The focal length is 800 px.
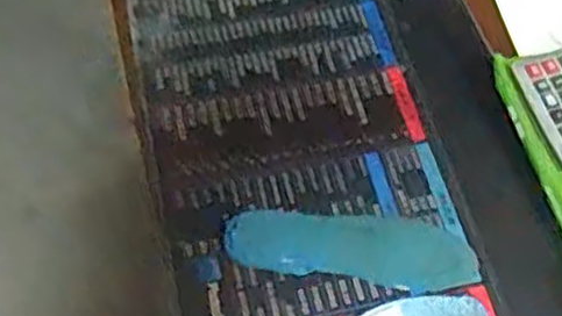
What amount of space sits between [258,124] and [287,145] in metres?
0.036

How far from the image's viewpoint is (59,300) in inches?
61.24

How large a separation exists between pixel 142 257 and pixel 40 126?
0.638 m

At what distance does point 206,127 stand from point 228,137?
0.028 m

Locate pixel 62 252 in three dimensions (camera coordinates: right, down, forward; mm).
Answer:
(-424, 186, 1583)

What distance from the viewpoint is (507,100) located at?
2.631ft

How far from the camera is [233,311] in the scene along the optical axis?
0.709 m

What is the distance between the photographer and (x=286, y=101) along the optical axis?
33.08 inches

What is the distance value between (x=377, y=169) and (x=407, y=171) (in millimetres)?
30

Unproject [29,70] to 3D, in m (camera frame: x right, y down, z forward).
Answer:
(-0.588, -0.205, 1.933)

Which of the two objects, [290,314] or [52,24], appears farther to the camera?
[52,24]

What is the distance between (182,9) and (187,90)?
4.37 inches

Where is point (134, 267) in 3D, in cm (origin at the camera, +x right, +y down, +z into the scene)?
(-27.1, 20.4, 149.5)

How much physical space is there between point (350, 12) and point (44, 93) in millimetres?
1225

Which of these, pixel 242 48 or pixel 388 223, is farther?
pixel 242 48

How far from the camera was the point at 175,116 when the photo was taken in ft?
2.712

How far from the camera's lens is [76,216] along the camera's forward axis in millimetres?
1588

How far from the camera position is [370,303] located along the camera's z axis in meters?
0.708

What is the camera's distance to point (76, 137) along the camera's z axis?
2009 millimetres

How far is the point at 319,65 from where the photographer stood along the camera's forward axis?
0.869 meters

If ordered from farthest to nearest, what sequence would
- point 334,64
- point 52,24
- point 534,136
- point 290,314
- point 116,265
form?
point 52,24
point 116,265
point 334,64
point 534,136
point 290,314

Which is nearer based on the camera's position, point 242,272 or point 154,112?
point 242,272

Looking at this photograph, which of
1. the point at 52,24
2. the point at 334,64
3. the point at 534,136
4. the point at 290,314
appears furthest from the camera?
the point at 52,24
